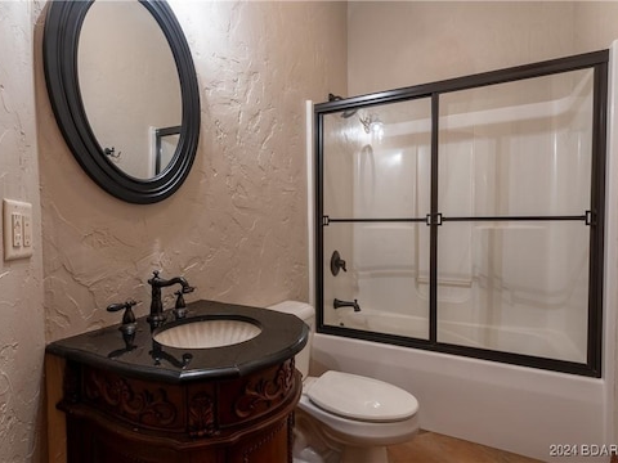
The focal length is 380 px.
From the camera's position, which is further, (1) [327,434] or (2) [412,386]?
(2) [412,386]

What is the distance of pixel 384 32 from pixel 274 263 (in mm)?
1871

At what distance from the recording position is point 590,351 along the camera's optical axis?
1716 millimetres

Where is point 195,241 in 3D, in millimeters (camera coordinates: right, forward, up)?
(-434, 1425, -36)

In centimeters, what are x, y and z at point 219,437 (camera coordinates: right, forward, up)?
(-19, 81, -45)

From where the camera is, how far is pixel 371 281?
2683 millimetres

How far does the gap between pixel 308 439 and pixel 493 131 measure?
80.2 inches

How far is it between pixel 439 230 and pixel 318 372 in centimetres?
114

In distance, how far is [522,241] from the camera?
236 cm

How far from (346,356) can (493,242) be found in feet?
3.79

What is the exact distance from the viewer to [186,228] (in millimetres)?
1390

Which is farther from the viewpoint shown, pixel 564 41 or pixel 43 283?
pixel 564 41

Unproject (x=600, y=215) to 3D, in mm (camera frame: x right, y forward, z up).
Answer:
(1240, 1681, 69)

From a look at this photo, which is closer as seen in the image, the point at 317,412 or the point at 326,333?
the point at 317,412

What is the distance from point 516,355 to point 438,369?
14.4 inches

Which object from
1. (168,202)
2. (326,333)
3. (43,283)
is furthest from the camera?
(326,333)

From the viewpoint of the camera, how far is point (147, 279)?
1240mm

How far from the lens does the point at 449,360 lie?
1936mm

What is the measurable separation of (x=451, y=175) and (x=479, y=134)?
0.29 meters

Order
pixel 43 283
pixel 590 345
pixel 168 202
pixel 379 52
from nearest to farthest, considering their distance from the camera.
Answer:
pixel 43 283 → pixel 168 202 → pixel 590 345 → pixel 379 52

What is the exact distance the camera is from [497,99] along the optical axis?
91.3 inches

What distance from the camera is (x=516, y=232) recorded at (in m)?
2.37

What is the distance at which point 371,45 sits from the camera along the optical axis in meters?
2.74
